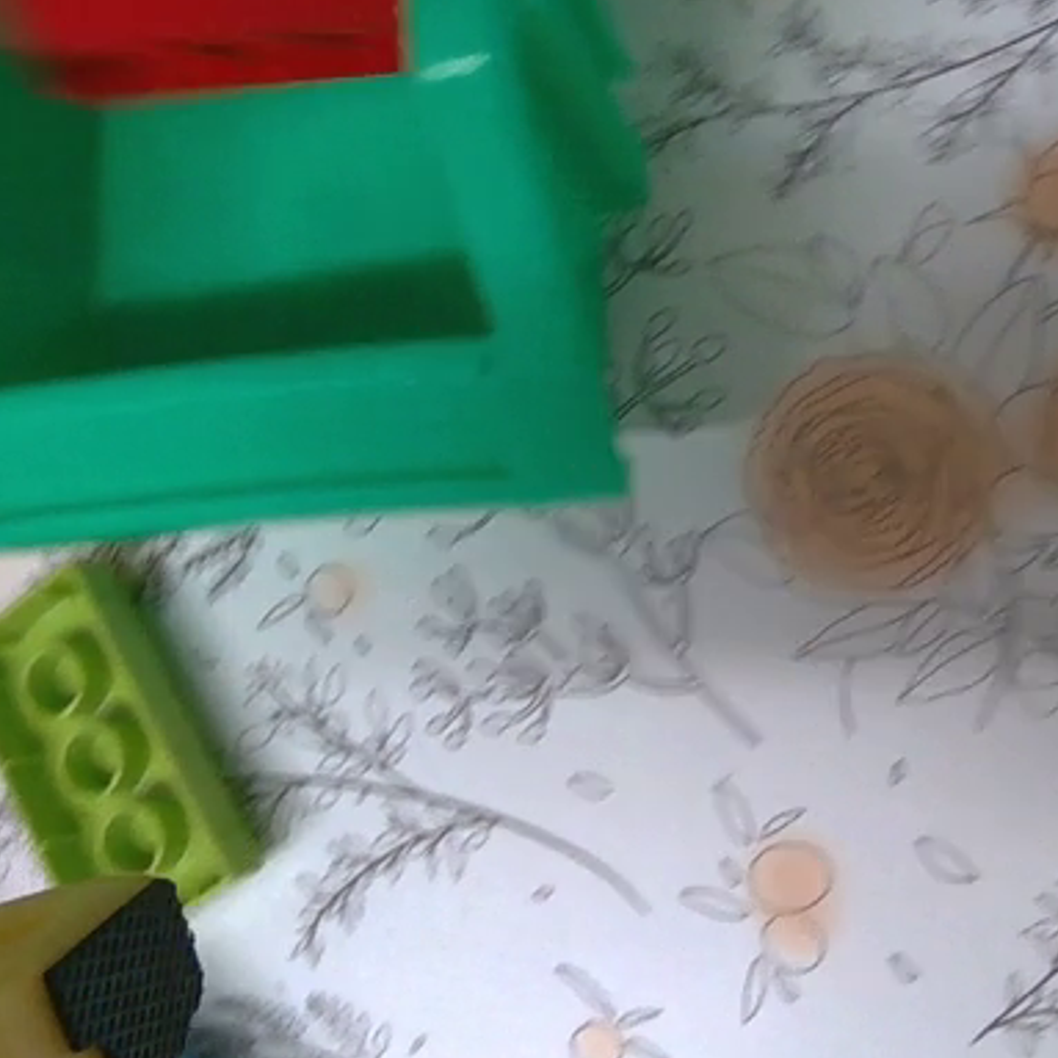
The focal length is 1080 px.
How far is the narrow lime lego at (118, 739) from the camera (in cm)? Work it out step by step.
True span ≈ 3.4 cm
Edges: (12, 790), (192, 705)
Span in the image = √((192 − 12)² + (790 − 705)²) = 199 px
Depth = focal length × true span / span in the image = 1080 × 3.4 / 199 = 18.5 cm
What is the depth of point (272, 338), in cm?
19.6
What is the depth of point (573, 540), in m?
0.183
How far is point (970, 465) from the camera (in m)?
0.170
